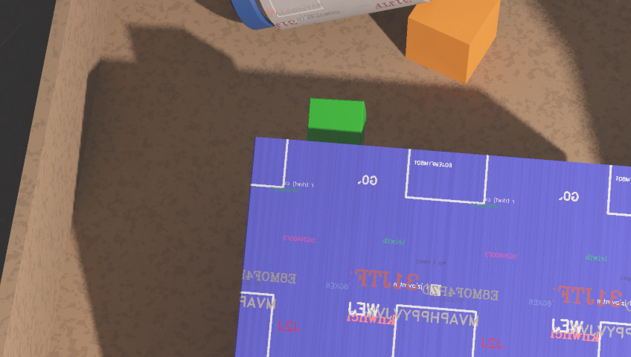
0.8 meters — is the cube at column 452, row 35 closer than that to the camera?
A) No
B) Yes

A) No

Find the distance between the block at column 336, row 121 and the camera.
A) 1.1 meters
B) 1.7 meters

A) 1.1 meters

Does pixel column 459, row 97 lie beyond 0.7 meters of the camera?
A) No
B) Yes

B) Yes

Camera-to-pixel column 129, row 352 range?
A) 1.2 meters
B) 2.3 meters

A) 1.2 meters

farther from camera: pixel column 526, row 233 or pixel column 618, row 97?
A) pixel column 526, row 233
B) pixel column 618, row 97

B) pixel column 618, row 97

Checking: how far is pixel column 546, row 158 from my camera right now?
A) 2.3 meters
B) 1.2 meters

B) 1.2 meters

